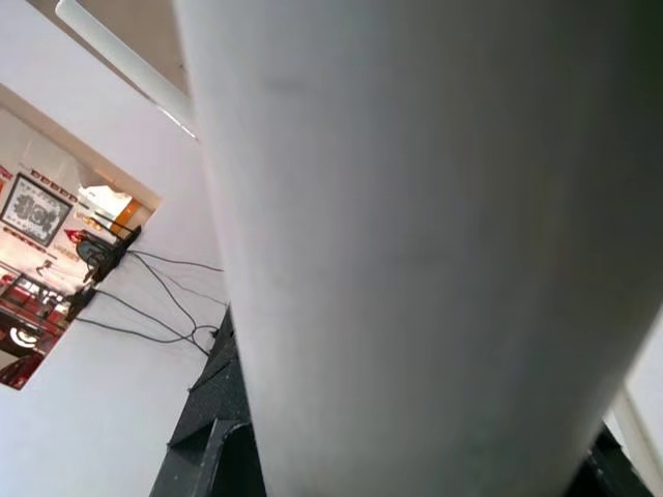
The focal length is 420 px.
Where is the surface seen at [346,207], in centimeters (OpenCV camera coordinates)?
(0.2, -0.4, 4.5)

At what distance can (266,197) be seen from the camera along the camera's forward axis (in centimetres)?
4.7

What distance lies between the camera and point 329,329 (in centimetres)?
5.0

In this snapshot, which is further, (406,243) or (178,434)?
(178,434)

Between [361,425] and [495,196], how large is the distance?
34mm

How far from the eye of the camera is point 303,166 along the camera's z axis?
4.4cm

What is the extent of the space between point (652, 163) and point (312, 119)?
1.25 inches

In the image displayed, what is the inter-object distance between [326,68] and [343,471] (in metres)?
0.052

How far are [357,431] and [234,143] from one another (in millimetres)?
40

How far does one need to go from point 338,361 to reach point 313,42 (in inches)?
1.42

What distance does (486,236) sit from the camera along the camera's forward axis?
0.143ft

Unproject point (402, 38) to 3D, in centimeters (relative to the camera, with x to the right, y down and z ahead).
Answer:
(0.7, -2.0, 4.0)

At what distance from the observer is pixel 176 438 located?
0.067 meters

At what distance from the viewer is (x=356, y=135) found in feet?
0.140

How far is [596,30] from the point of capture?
0.037m

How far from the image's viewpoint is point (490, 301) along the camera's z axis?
0.151 ft

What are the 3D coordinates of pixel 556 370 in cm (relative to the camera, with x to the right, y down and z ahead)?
(2.7, 1.5, 5.0)

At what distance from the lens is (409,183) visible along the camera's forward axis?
0.043 m
